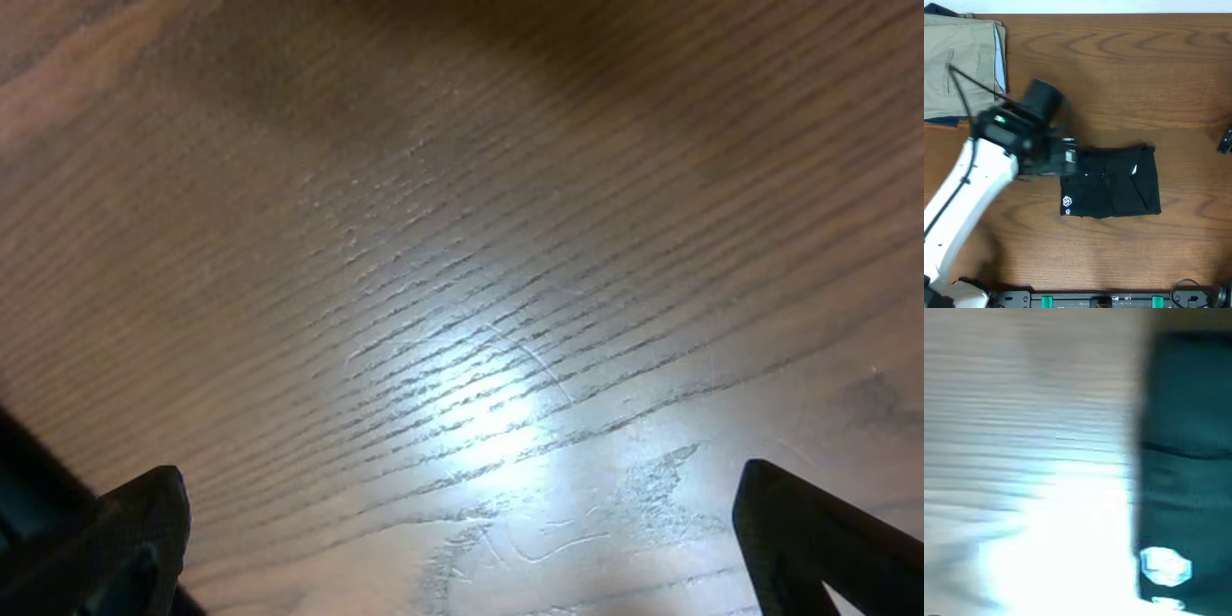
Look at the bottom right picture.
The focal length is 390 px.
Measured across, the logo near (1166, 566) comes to 2.9 centimeters.
